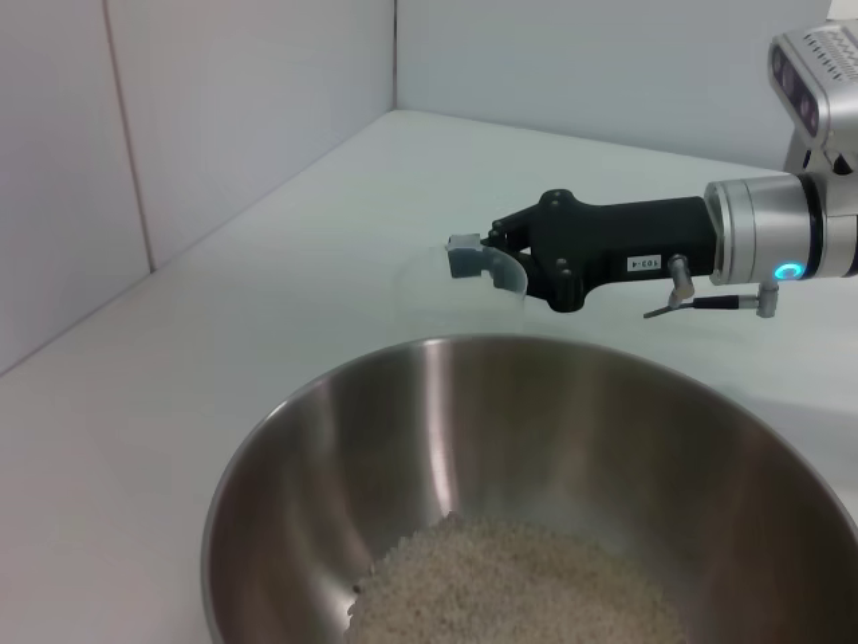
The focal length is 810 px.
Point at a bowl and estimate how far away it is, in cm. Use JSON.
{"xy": [597, 443], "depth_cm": 36.8}
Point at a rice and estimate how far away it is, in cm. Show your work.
Position in the image: (469, 580)
Edge pixels: (363, 579), (648, 579)
Size in the image = 648 − 363 = 285 px
Real size ≈ 12.3 cm
Distance from the camera = focal length × real size ÷ size in the image = 810 × 12.3 ÷ 285 = 35.0 cm
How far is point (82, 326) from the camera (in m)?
0.526
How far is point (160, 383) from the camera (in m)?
0.479
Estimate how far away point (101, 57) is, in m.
0.486
